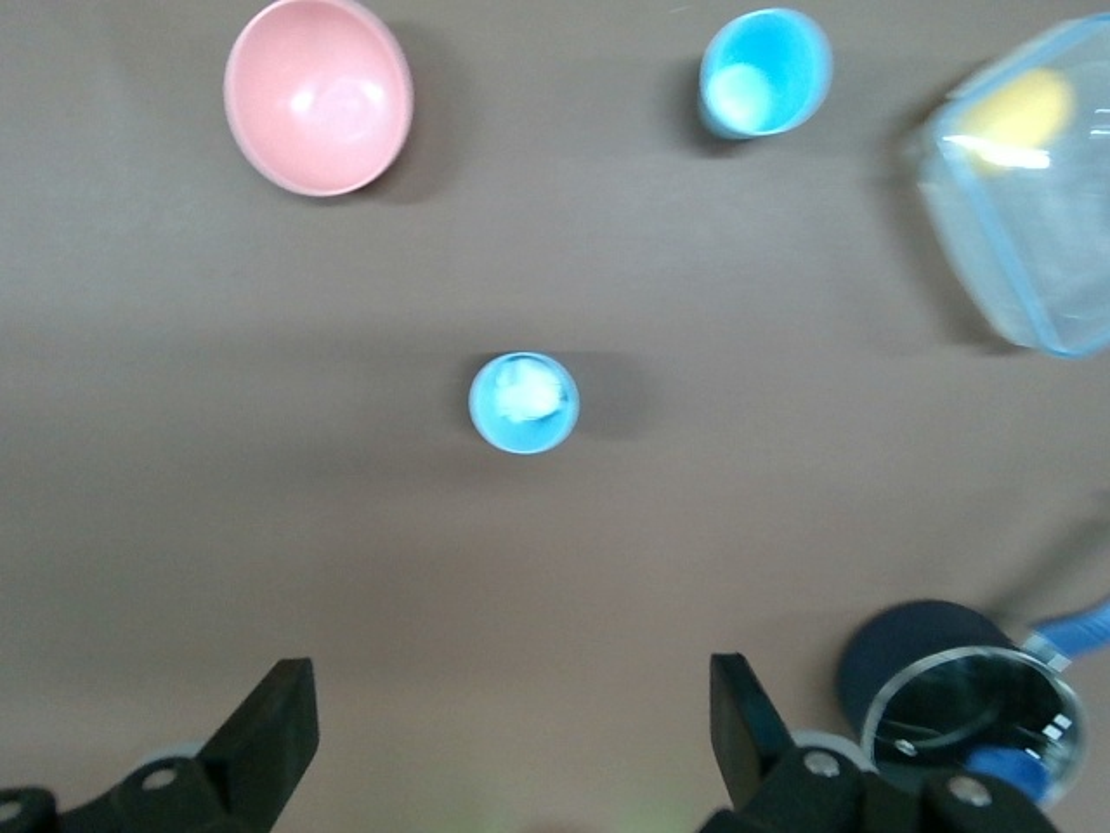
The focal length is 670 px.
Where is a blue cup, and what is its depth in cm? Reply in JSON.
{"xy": [522, 394], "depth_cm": 57.5}
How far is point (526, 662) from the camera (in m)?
0.639
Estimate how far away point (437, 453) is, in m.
0.595
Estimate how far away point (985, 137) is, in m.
0.455
